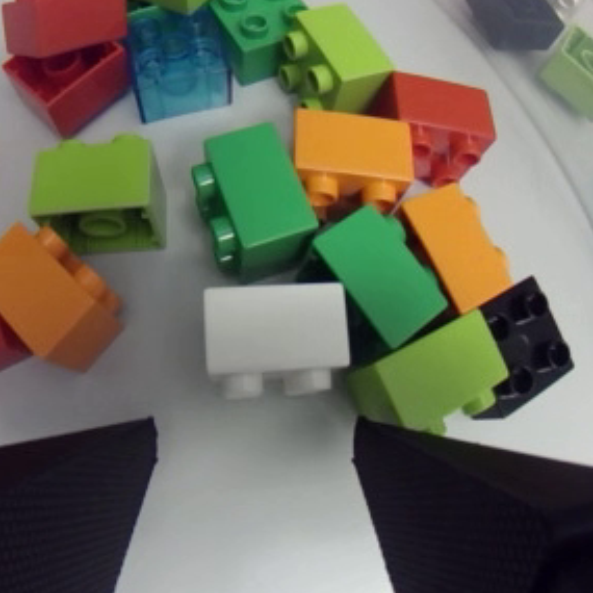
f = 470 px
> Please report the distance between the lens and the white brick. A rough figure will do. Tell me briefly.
0.10 m or so.
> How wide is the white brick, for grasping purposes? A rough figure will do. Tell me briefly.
0.02 m or so.
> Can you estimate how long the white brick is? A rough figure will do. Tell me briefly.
Roughly 0.03 m.
